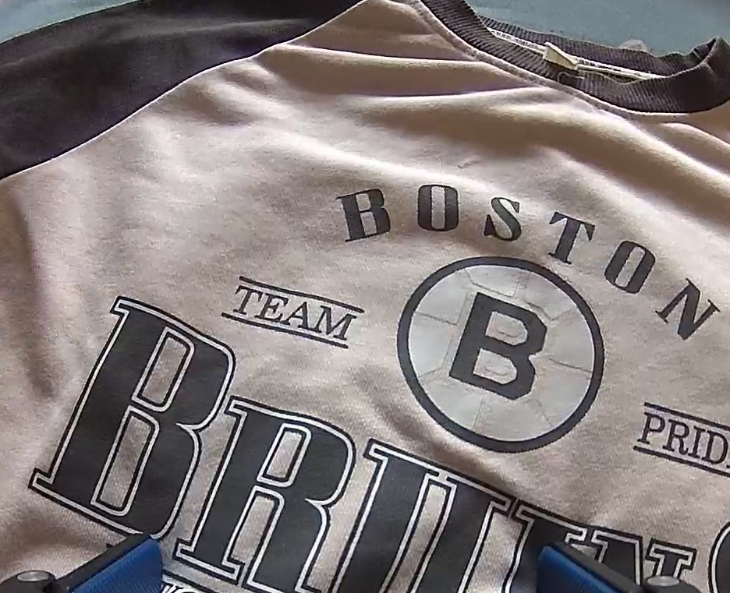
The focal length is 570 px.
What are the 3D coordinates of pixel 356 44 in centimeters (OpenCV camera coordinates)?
(-0.3, -11.3, 24.1)

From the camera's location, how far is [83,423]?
151 mm

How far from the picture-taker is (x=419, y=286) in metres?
0.18

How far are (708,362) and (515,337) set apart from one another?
64 mm

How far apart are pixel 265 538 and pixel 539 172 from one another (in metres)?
0.15

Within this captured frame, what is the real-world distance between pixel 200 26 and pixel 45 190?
11.7cm

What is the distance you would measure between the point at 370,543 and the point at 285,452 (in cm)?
3.3

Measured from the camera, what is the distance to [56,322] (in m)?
0.17

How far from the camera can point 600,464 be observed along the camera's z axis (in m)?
0.14

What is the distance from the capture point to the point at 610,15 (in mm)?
282

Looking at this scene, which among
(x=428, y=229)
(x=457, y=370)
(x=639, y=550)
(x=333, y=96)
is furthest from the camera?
(x=333, y=96)

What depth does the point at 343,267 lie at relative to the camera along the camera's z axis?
0.594 feet

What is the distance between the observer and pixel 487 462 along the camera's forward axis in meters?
0.15

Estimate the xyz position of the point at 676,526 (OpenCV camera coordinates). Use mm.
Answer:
(86, 59, 133)

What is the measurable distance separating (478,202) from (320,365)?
79 mm

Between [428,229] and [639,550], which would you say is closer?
[639,550]

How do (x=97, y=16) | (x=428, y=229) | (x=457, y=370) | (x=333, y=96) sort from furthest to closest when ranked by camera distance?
(x=97, y=16)
(x=333, y=96)
(x=428, y=229)
(x=457, y=370)

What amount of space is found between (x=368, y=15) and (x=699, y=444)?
0.22m

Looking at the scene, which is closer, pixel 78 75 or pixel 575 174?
pixel 575 174

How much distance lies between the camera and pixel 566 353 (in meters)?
0.16

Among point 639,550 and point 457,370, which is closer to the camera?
point 639,550

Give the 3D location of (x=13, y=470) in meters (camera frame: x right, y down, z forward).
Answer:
(-0.104, 0.047, 0.143)

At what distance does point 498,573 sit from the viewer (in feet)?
0.43
